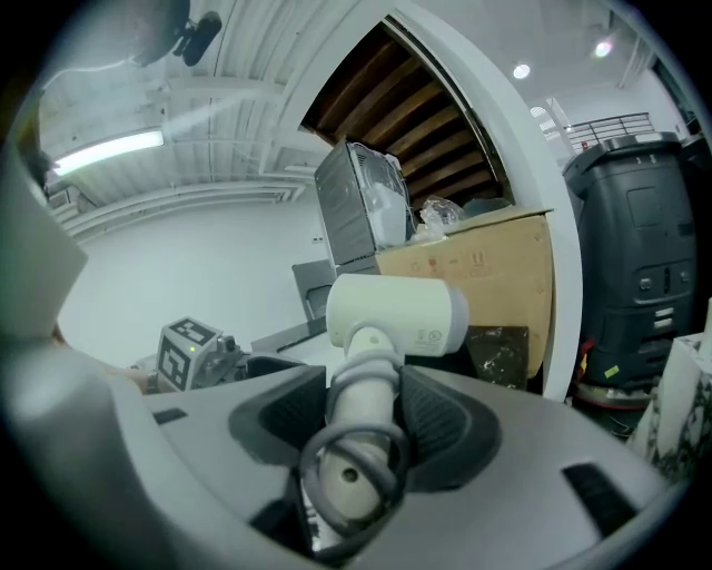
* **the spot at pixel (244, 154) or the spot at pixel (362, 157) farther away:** the spot at pixel (244, 154)
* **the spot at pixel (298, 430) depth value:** 64 millimetres
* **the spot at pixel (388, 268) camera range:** 596 millimetres
